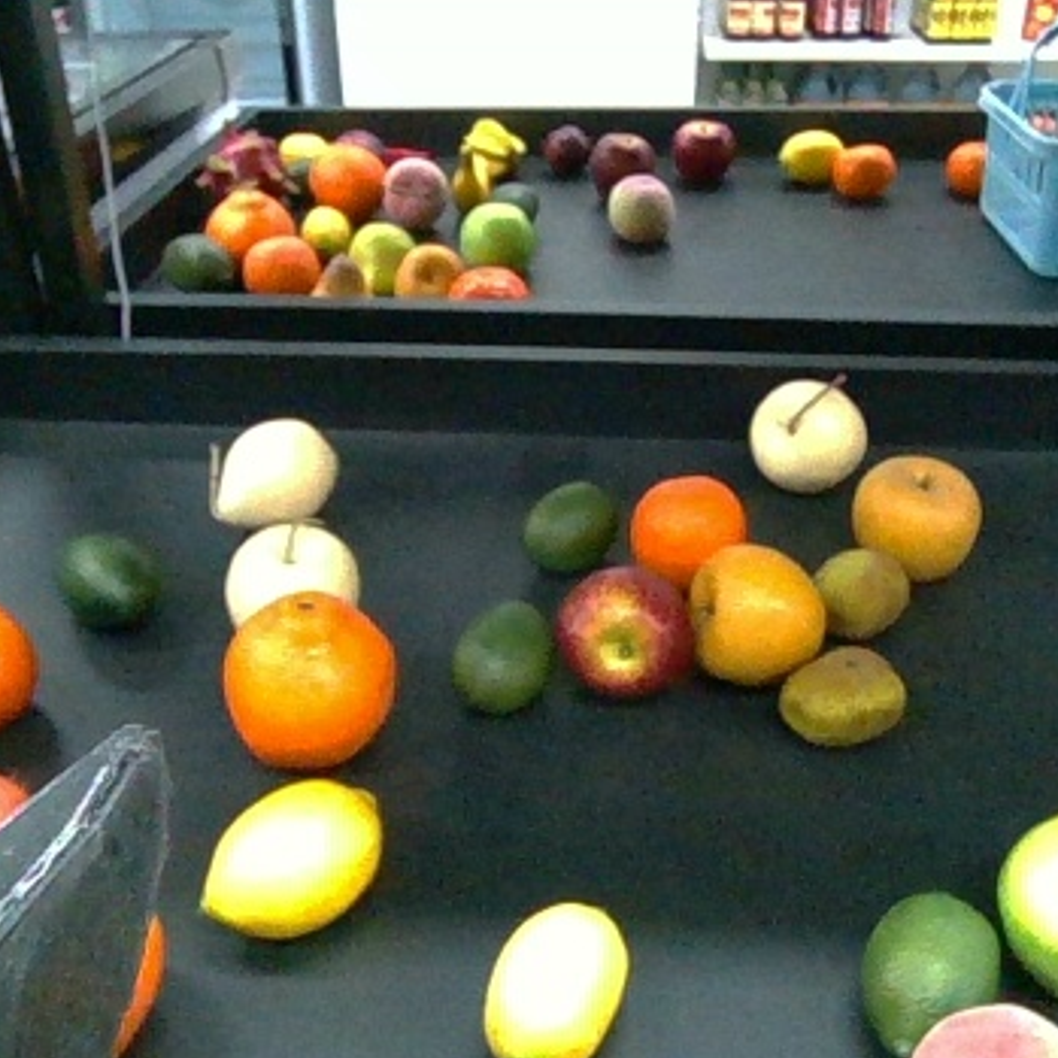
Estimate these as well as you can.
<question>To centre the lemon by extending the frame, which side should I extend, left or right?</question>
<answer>left</answer>
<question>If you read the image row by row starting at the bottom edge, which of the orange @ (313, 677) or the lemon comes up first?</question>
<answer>the lemon</answer>
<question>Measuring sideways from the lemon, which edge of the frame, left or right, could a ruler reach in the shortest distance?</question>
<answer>left</answer>
